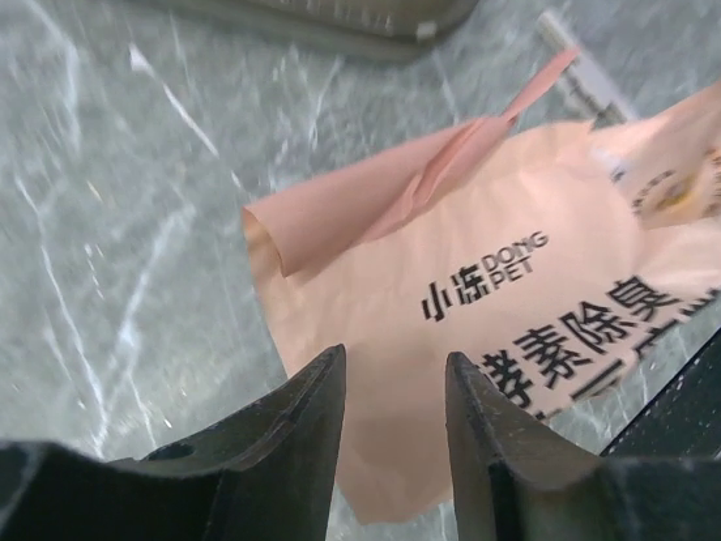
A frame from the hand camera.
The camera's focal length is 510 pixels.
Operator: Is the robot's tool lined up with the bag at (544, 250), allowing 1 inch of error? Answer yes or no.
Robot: No
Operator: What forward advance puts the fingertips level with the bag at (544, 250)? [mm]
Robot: 66
